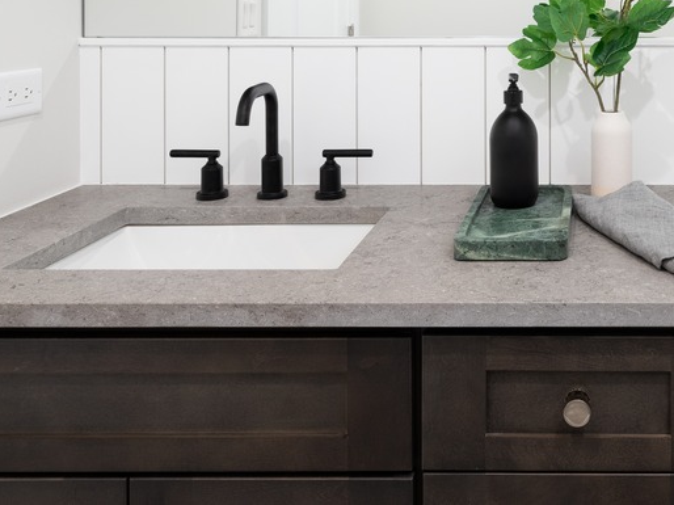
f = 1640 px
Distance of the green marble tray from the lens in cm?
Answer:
217 centimetres.
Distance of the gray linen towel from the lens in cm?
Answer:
206 centimetres.
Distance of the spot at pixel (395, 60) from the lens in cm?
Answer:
269 centimetres.
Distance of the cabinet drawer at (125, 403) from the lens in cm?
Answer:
192 centimetres.
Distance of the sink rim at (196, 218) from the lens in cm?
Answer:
251 centimetres.
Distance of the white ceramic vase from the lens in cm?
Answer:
253 centimetres.
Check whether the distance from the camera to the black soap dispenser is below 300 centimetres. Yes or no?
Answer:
Yes.
